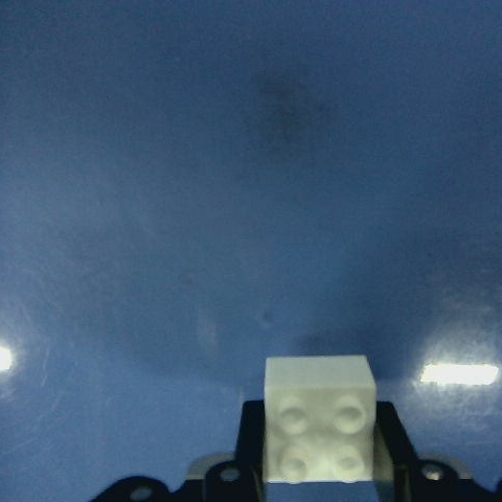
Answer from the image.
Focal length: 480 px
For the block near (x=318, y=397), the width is 1.2 inches.
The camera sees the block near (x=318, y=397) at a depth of 5.5 inches.
